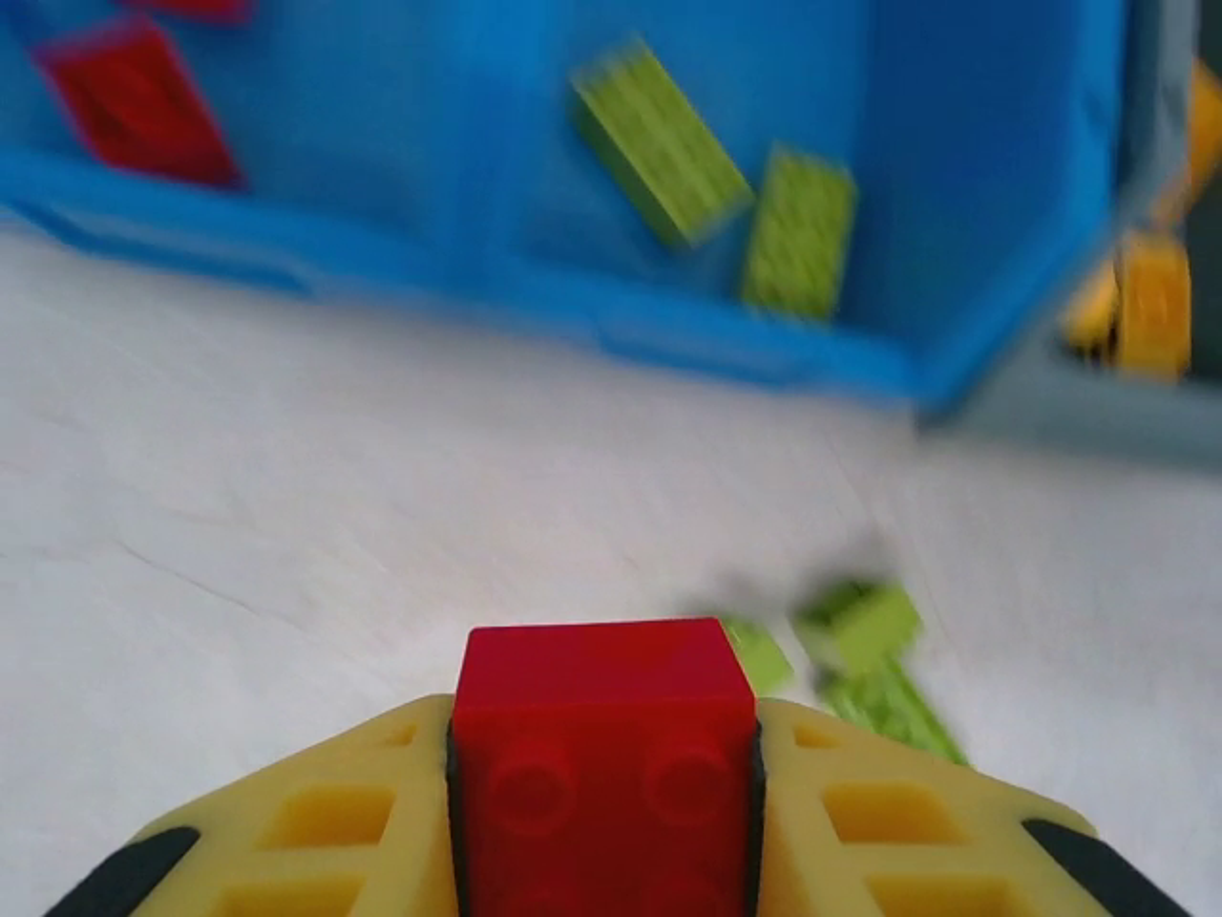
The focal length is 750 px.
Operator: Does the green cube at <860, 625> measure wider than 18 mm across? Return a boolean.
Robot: true
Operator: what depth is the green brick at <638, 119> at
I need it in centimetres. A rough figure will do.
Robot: ~25 cm
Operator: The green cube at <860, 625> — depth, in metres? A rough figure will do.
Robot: ~0.25 m
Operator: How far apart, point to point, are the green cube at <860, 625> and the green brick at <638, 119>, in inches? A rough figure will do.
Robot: ~7 in
